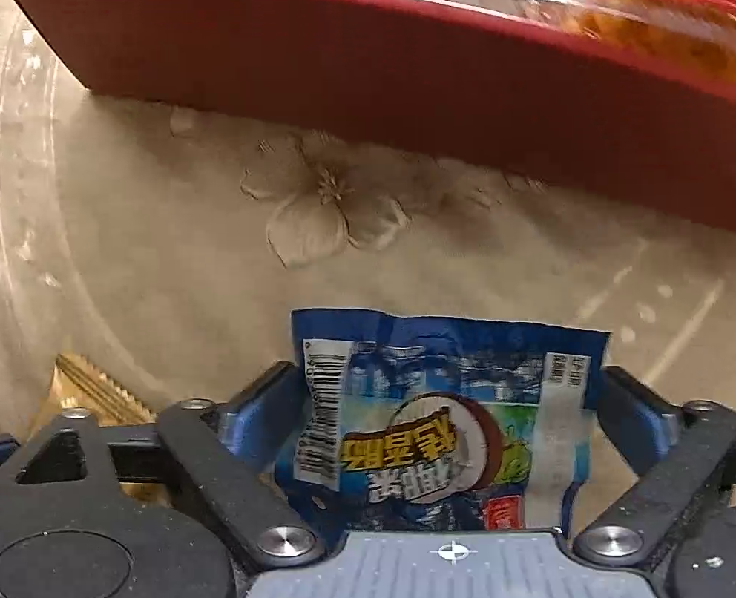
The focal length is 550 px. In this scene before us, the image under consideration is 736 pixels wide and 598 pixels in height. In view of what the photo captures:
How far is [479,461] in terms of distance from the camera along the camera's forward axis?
114 mm

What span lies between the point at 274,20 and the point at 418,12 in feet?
0.12

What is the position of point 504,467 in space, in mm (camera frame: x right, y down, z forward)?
(29, 37, 114)

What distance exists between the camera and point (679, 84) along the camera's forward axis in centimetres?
9.8

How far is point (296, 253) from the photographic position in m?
0.16

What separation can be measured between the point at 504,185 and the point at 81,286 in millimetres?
141

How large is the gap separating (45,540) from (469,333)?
0.09 m

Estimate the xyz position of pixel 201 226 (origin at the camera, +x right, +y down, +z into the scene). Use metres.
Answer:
(-0.053, -0.022, 0.168)

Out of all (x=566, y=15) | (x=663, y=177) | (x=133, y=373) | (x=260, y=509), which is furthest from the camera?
(x=133, y=373)

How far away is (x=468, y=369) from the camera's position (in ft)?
0.38

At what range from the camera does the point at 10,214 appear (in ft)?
0.57

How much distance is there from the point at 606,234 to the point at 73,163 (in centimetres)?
18.4

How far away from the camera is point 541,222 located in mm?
162

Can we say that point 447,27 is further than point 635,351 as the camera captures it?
No

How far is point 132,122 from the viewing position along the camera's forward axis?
177 mm

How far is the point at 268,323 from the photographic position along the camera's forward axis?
16.1 cm

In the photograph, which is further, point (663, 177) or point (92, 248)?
point (92, 248)

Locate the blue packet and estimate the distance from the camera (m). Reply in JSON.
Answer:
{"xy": [447, 417], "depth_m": 0.115}
